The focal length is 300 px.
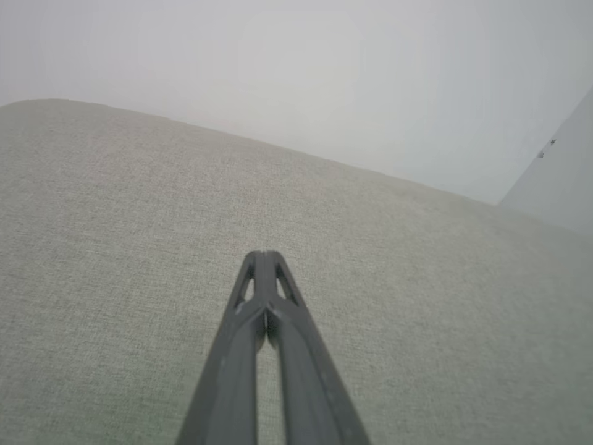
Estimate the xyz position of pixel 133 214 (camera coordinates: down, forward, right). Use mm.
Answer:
(-7, 248, -140)

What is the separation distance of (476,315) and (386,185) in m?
0.22

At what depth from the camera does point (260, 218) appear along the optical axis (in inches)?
11.52

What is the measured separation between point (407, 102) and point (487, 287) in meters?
0.46

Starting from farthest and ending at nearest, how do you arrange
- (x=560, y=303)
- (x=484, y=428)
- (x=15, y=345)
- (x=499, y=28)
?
(x=499, y=28), (x=560, y=303), (x=484, y=428), (x=15, y=345)

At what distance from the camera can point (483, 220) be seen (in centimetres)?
45.4

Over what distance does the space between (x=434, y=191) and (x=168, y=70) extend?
1.727 feet

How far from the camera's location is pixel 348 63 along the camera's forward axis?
58.8 cm

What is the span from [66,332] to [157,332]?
0.05 m

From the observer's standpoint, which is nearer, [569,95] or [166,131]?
[166,131]

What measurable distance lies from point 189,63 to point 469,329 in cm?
59.6

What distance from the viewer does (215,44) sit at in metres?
0.54

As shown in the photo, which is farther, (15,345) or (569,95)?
(569,95)

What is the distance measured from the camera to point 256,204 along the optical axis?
1.014 feet

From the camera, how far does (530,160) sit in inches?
30.31

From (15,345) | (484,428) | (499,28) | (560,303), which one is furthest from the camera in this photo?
(499,28)

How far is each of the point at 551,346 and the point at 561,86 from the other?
636 millimetres

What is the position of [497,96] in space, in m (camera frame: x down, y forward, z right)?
(-0.266, 0.663, 0.422)

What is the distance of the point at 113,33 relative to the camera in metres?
0.50

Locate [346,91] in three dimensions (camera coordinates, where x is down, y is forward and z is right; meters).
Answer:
(-0.268, 0.620, 0.101)

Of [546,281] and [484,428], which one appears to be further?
[546,281]

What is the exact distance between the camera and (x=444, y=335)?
256mm

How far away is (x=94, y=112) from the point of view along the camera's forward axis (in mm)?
394
